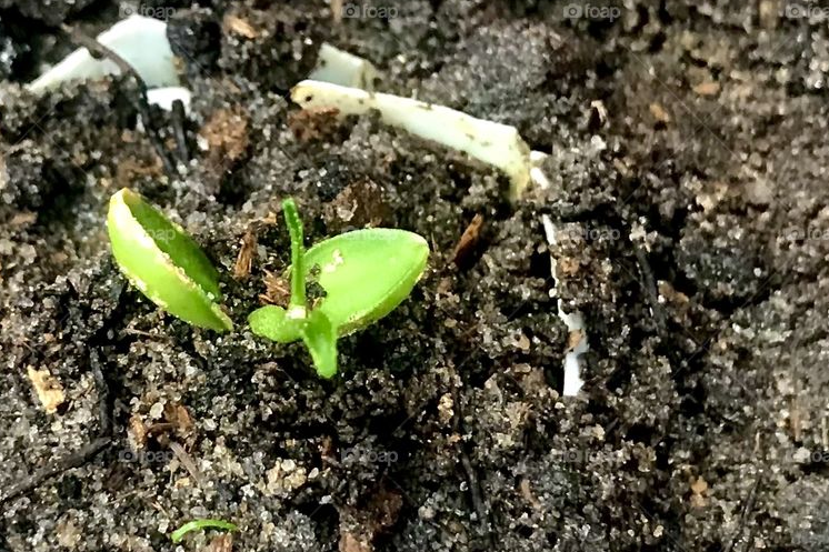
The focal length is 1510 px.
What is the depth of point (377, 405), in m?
0.103
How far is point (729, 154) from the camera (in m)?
0.114
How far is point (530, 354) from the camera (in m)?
0.108
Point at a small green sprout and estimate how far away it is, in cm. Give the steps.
Position in the image: (323, 268)
Edges: (113, 251), (407, 294)
Size in the image = sqrt((407 - 113)^2 + (294 - 251)^2) = 297 px
True size ≈ 2.0 cm
Depth = focal length * true size / size in the image = 1510 * 2.0 / 297 = 10.2 cm
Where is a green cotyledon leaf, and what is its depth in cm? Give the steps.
Position in the image: (165, 262)
Edges: (111, 198), (225, 331)
Size in the image = sqrt((225 - 111)^2 + (331 - 198)^2) = 175 px
True size ≈ 1.1 cm
Depth = focal length * true size / size in the image = 1510 * 1.1 / 175 = 9.5 cm
